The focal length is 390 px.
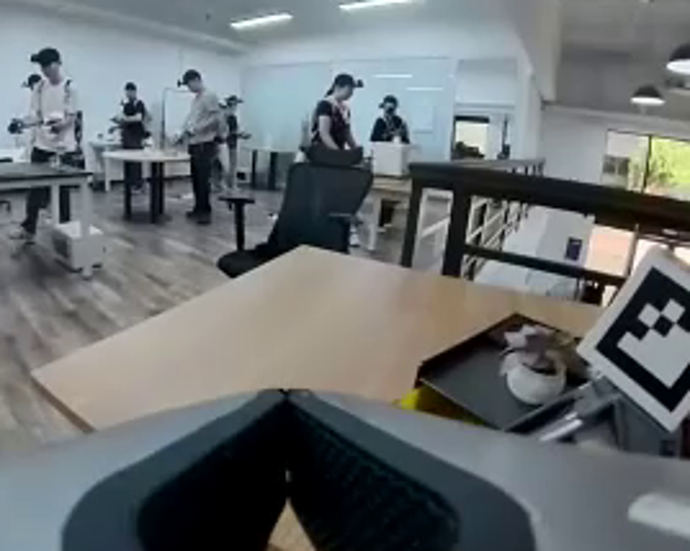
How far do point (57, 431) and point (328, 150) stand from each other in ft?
6.494

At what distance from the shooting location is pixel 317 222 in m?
2.000

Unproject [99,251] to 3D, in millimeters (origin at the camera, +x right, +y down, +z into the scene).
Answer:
(-1847, -139, 2593)

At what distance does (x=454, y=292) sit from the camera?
3.052 ft

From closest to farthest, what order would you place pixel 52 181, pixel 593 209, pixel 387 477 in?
pixel 387 477, pixel 593 209, pixel 52 181

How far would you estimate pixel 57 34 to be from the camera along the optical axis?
3969 mm

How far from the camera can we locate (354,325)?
2.351ft

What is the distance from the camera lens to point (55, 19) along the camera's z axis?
12.642 feet

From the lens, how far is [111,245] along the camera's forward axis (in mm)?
3110

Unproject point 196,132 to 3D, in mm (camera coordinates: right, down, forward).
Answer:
(-1690, -1623, 4035)

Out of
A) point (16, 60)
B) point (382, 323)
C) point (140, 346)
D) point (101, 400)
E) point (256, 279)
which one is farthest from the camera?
point (16, 60)

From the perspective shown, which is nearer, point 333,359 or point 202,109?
point 333,359

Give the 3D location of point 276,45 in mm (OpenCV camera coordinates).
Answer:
(-1082, -3834, 5684)

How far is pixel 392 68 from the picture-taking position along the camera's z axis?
516.6 cm

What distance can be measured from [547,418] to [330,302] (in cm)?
56.6

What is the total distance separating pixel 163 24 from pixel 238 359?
667.8cm

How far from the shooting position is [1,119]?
3.746 m

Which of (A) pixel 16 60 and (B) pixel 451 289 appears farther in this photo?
(A) pixel 16 60

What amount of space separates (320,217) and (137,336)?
1.522 metres

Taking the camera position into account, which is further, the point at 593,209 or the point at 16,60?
the point at 16,60

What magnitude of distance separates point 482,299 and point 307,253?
0.479 meters

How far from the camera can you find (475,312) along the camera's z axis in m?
0.827

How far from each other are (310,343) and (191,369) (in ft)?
0.638
